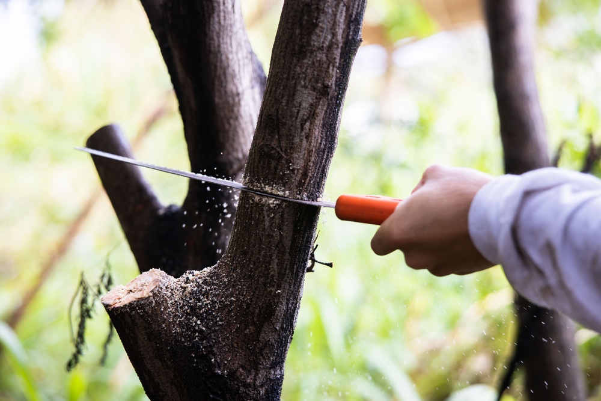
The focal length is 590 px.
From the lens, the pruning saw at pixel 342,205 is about 56.7 cm away.
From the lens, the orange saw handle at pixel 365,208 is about 55.6 cm away.
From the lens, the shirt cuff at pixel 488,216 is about 46.2 cm away.
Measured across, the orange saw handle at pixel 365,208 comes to 2.6 cm.
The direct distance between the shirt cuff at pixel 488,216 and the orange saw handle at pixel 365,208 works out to 12.9 cm.
